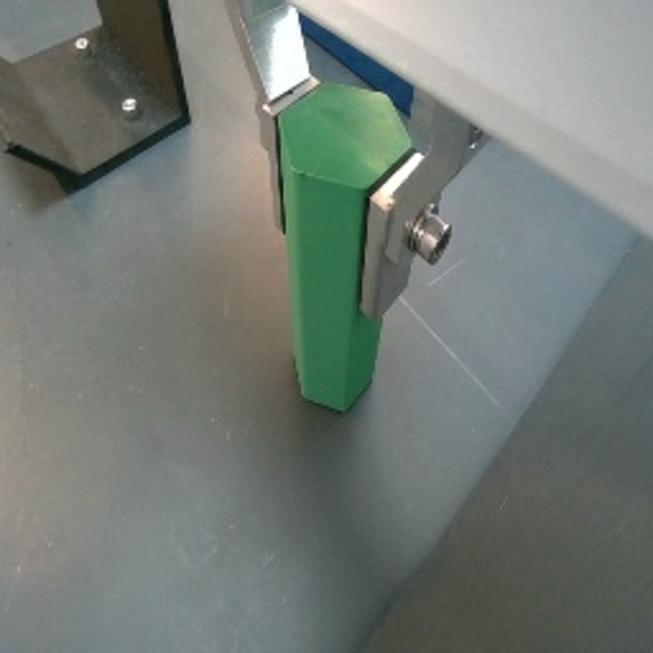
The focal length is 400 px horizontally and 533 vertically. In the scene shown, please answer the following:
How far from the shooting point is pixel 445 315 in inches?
8.51

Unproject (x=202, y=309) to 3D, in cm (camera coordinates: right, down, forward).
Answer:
(-6.2, -0.7, 21.2)

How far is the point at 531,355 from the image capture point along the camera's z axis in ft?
0.679

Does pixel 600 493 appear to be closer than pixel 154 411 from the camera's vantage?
Yes

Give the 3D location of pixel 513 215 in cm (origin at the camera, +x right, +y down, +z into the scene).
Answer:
(12.3, -5.3, 25.0)

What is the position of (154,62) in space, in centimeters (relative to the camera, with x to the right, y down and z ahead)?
(-11.1, -13.3, 26.5)

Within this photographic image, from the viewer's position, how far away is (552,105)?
0.063 metres

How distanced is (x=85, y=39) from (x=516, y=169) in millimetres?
323

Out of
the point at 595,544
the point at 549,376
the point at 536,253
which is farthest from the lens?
the point at 536,253

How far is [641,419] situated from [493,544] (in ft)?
0.218

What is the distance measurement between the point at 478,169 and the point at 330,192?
19.2 centimetres

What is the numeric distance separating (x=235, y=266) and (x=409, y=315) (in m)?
0.098

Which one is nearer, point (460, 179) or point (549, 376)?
point (549, 376)

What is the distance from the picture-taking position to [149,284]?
218mm

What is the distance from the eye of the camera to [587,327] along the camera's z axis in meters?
0.204

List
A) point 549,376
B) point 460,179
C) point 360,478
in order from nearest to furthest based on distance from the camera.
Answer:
point 360,478
point 549,376
point 460,179

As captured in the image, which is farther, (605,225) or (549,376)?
(605,225)

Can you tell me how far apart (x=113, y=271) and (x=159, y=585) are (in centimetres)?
13.0

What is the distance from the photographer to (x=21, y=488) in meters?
0.169

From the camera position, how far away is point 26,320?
20.5 centimetres

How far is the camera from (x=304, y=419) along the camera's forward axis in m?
0.188

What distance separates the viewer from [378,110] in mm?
130
